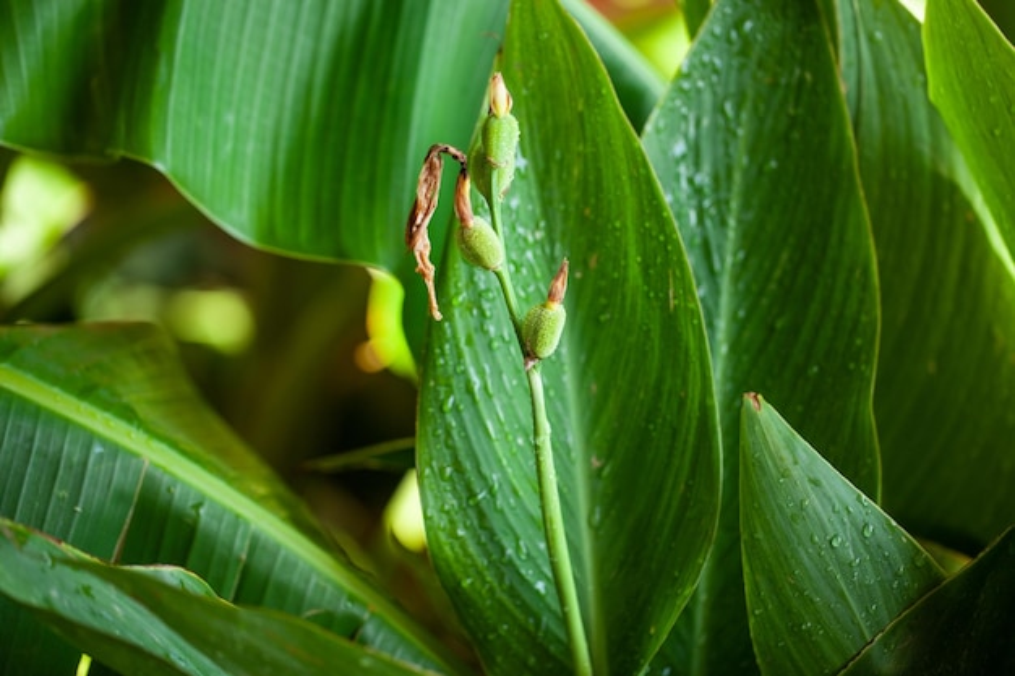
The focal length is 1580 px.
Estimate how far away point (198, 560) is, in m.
0.68
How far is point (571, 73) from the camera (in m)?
0.63
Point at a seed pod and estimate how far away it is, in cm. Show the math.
Position in the image: (547, 321)
Edges: (527, 368), (566, 260)
Size in the image = √((566 - 527)² + (368 - 260)²) = 115 px
Real size ≈ 3.8 cm
Distance from the camera = focal length · real size / size in the image = 1580 · 3.8 / 115 = 52.2 cm
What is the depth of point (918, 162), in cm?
73.8
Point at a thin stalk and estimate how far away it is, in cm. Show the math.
Position in the image: (505, 271)
Edges: (493, 172), (522, 350)
Size in the image = √((522 - 493)² + (350 - 172)²) = 180 px
Real size ≈ 6.1 cm
Distance from the camera = focal length · real size / size in the image = 1580 · 6.1 / 180 = 53.5 cm
